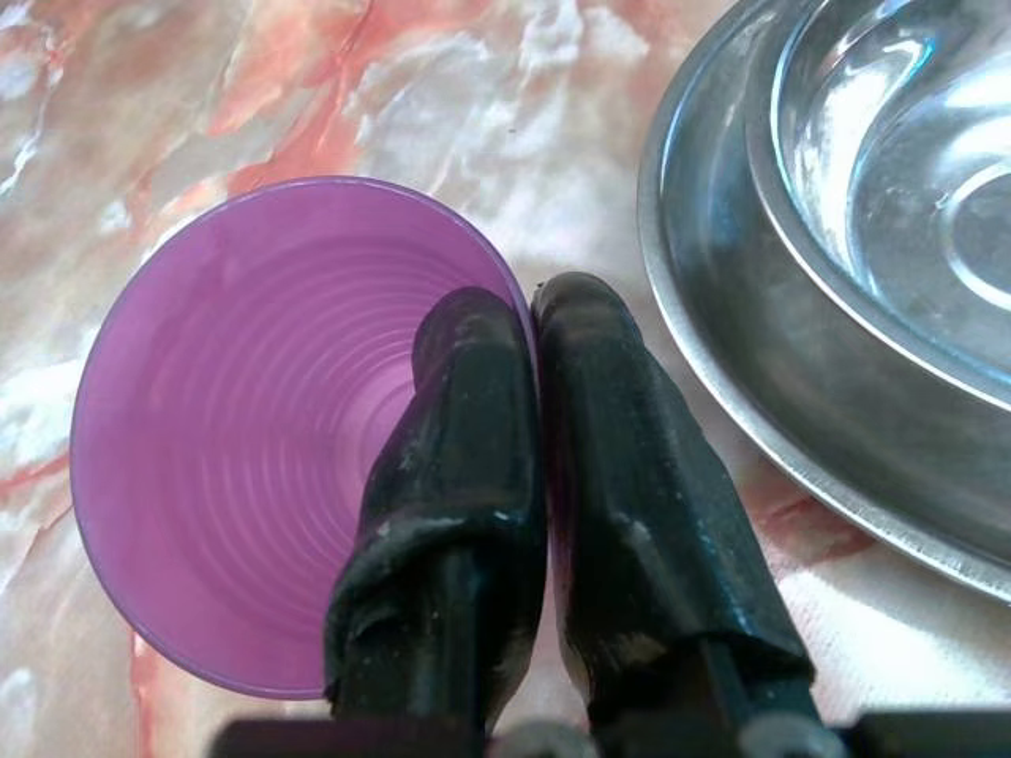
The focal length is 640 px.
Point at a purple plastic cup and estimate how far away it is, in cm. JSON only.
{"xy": [247, 387], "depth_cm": 13.6}
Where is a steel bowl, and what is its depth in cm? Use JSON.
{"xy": [901, 442], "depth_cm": 12.0}
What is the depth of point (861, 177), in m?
0.164
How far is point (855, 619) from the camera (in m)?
0.138
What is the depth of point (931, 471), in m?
0.118
